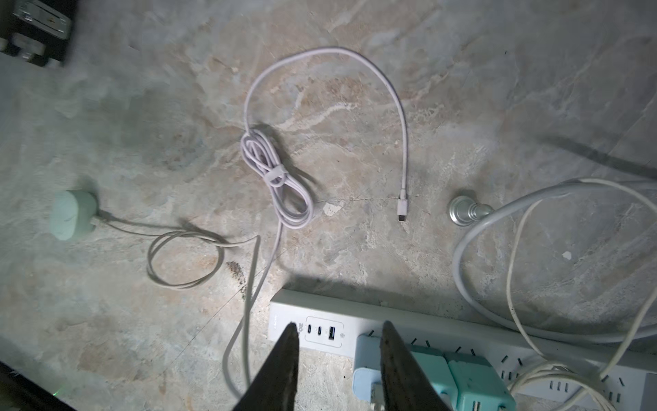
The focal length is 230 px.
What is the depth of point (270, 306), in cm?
24.9
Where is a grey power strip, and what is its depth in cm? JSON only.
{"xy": [408, 317], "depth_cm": 24.3}
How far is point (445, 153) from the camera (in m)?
0.247
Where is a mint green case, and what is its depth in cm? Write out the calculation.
Location: (73, 220)
Edge pixels: (73, 190), (73, 238)
Apparent size = 238 - 190 = 48 px
Physical size ≈ 5.7 cm
Distance from the camera = focal length * physical size / apparent size = 230 * 5.7 / 48 = 27.3 cm
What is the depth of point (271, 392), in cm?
6.4
